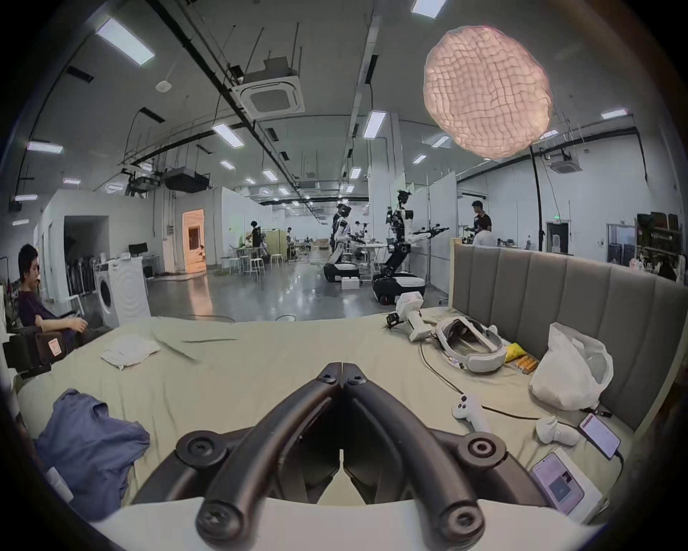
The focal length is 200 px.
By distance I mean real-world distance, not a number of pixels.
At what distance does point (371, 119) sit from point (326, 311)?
3852 mm

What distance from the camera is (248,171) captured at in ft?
20.978

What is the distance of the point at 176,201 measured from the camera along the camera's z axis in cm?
549.8

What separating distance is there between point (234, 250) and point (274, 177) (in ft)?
9.877

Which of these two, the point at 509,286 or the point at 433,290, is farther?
the point at 433,290

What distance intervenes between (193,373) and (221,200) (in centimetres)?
710.7

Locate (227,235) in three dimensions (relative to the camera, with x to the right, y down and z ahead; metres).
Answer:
(-4.049, -1.407, 6.219)

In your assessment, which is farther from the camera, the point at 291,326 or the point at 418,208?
the point at 418,208

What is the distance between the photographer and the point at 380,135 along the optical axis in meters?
5.308

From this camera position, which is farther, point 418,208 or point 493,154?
point 418,208

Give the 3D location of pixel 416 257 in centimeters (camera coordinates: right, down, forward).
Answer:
(146.7, -38.3, 397.8)

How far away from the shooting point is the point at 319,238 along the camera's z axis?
685.1 centimetres

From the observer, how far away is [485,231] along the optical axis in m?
2.730

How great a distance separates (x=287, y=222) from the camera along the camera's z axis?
22.425 feet

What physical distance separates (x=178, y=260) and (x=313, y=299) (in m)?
6.270

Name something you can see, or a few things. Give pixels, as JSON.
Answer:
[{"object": "white plastic bag", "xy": [574, 368]}, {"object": "grey headboard", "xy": [558, 295]}, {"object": "blue shirt", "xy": [90, 444]}]

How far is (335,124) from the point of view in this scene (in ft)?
17.399

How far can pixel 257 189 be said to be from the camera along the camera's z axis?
691.5 cm
